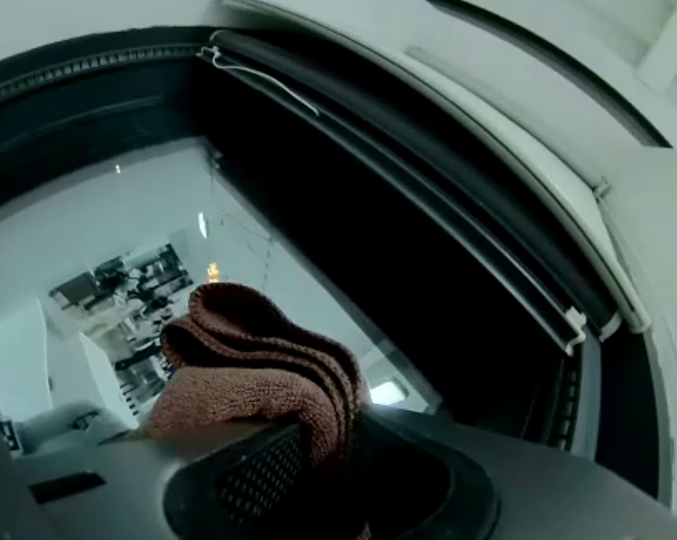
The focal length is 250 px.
the spot at x=564, y=373 depth	133 mm.
the spot at x=486, y=127 distance to camera	175 mm.
camera depth of the spot at x=426, y=130	212 mm.
the spot at x=240, y=384 range from camera	85 mm.
distant one of the spot at x=368, y=140, the spot at x=310, y=401	The spot at x=368, y=140.
